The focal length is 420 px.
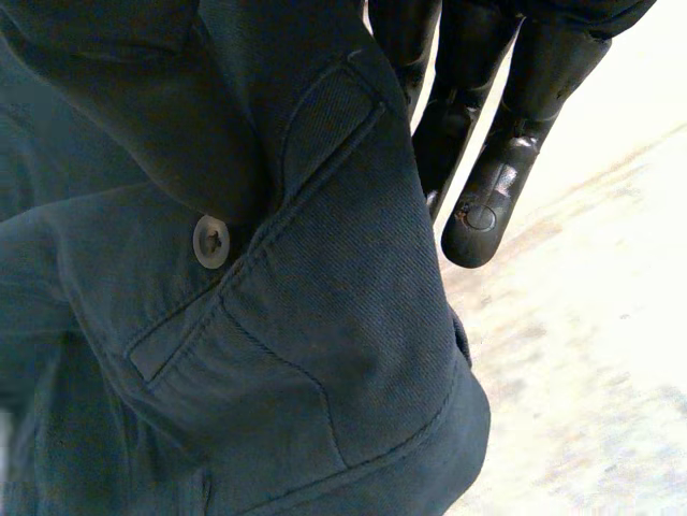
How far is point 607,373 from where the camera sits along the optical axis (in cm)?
54.5

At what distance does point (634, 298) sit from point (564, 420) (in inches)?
7.33

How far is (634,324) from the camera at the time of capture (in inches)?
21.44

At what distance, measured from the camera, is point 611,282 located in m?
0.57

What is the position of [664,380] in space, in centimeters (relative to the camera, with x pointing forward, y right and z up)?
(51.8, 40.2, -15.5)

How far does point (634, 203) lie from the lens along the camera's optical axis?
22.61 inches

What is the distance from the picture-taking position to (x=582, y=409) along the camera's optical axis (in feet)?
1.80

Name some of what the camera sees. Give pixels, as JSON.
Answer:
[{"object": "grey button", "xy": [212, 240]}, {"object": "stitched pocket slit", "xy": [291, 205]}]

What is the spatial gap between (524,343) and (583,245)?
6.33 inches

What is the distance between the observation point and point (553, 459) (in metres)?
0.55

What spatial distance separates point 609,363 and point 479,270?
207 mm

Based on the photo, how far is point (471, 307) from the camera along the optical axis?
0.64 metres

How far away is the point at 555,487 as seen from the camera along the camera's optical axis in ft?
1.77

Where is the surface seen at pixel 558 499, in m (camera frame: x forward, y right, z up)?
(0.537, 0.281, -0.314)

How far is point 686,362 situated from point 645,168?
0.26 m
